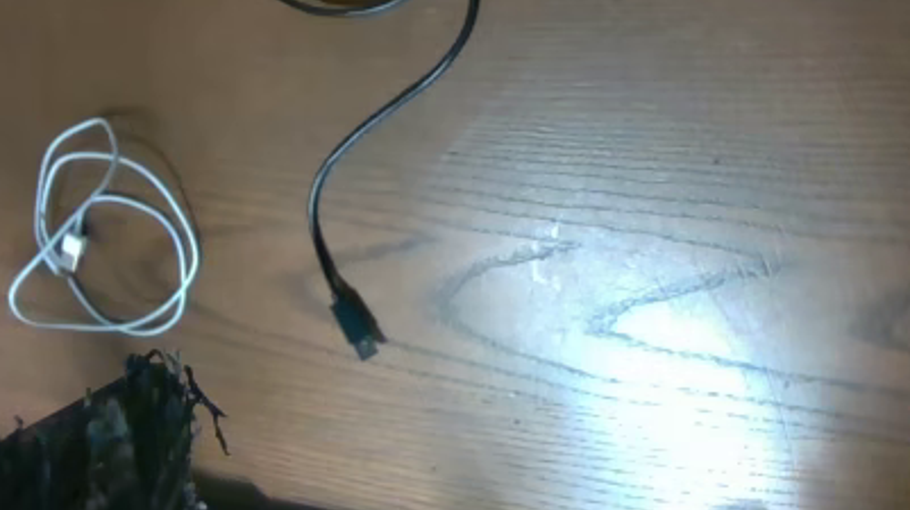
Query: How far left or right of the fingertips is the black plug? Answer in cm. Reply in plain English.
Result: The off-center distance of the black plug from the gripper centerline is 11.5 centimetres left.
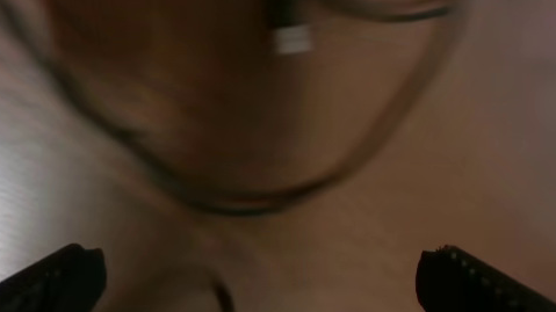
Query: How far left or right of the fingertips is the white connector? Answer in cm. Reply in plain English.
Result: The off-center distance of the white connector from the gripper centerline is 1.7 centimetres right.
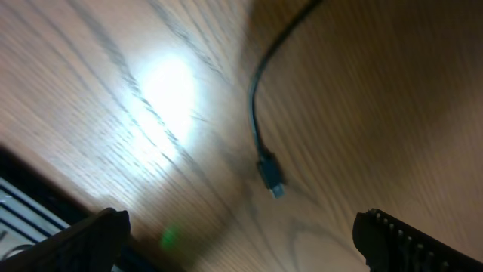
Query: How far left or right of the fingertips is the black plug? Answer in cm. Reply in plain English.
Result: The off-center distance of the black plug from the gripper centerline is 2.3 centimetres right.
